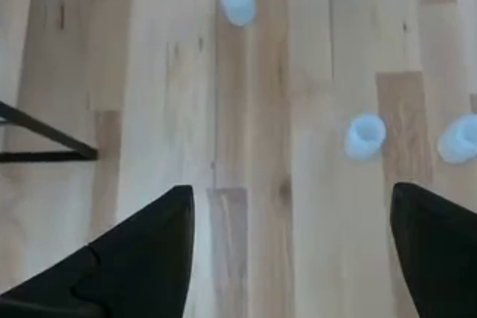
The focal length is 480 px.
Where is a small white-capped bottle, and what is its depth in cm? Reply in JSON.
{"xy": [465, 141], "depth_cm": 40.6}
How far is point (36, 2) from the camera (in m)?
0.390
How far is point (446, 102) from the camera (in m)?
0.475
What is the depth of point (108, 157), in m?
0.496
